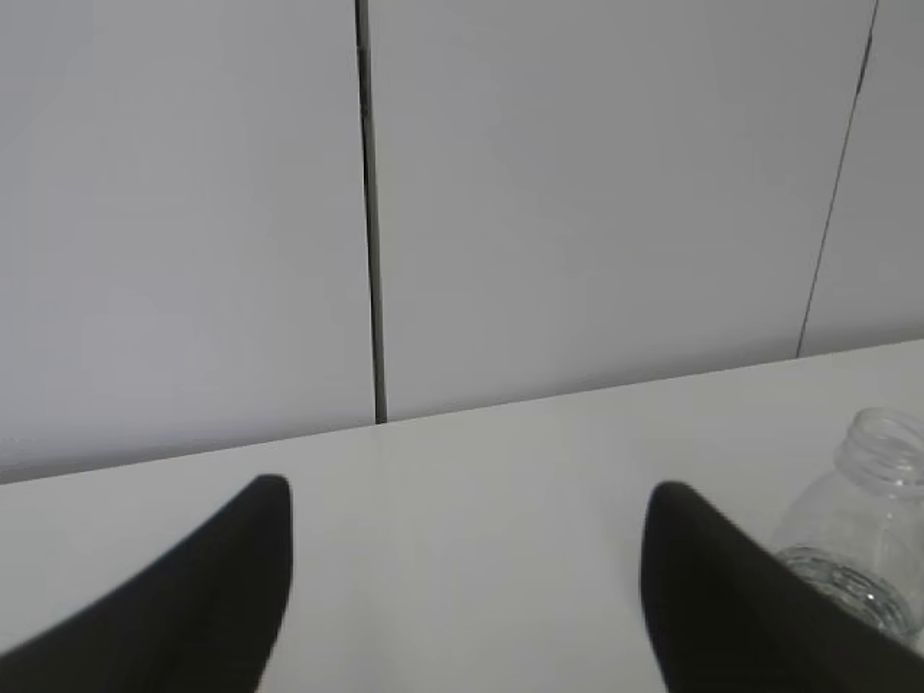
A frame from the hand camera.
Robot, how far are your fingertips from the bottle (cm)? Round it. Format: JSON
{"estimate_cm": 21}
